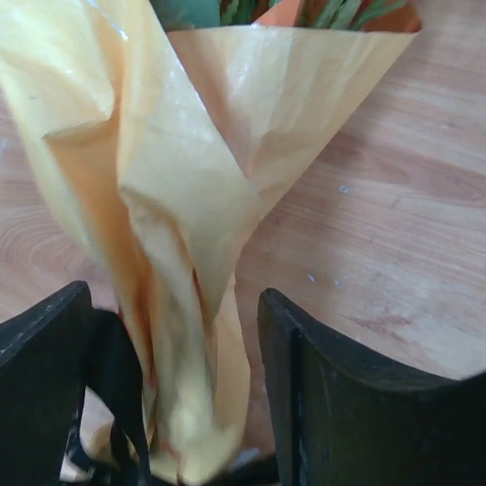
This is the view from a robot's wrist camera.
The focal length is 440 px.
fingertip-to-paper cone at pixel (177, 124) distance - 0.07 metres.
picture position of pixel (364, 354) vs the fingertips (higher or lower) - Lower.
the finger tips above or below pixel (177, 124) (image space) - Below.
